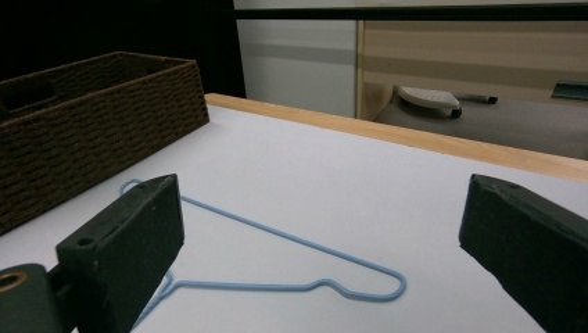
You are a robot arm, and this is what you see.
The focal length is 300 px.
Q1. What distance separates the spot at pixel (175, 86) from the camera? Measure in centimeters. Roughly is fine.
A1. It's 51 centimeters away.

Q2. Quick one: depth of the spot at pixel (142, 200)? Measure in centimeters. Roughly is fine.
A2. About 7 centimeters from the camera.

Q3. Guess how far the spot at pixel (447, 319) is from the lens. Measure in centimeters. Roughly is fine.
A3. The camera is 24 centimeters from the spot at pixel (447, 319).

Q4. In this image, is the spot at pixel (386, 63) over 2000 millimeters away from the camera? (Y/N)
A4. N

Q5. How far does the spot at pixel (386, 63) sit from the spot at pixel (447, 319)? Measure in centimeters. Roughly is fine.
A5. ~137 centimeters

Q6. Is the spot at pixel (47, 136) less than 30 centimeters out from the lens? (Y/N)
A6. N

